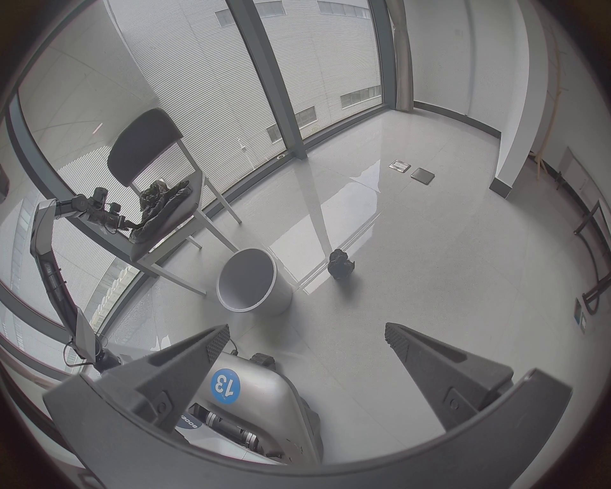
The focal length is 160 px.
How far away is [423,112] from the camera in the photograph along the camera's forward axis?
4.560ft

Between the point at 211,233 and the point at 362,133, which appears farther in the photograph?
the point at 362,133

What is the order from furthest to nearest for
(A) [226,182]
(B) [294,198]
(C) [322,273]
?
(A) [226,182] → (B) [294,198] → (C) [322,273]

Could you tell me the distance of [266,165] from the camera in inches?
48.54

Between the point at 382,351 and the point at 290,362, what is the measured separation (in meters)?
0.34

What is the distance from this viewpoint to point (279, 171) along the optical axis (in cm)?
124.6

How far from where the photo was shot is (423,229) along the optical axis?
687 millimetres

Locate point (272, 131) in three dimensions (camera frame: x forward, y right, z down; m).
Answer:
(1.127, -0.255, -0.889)

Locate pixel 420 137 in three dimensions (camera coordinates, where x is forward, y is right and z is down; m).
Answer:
(1.102, 1.017, -0.939)

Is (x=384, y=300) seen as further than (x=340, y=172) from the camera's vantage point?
No

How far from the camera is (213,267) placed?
89.2 centimetres

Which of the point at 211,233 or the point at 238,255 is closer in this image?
the point at 238,255

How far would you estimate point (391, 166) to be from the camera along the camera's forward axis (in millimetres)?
972

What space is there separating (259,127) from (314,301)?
123.9 cm

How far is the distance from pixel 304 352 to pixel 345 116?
6.459 ft

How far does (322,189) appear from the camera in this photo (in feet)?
3.30

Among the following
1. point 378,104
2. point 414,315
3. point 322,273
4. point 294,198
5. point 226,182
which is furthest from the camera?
point 378,104

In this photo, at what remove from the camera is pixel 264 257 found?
22.48 inches

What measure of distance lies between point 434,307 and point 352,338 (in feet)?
1.12

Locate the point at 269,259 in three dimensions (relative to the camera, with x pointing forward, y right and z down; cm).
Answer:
(55.9, -12.4, 5.1)

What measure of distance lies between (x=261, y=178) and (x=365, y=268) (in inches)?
40.27

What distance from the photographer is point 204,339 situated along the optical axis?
0.07 meters

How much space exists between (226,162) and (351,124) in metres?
1.26
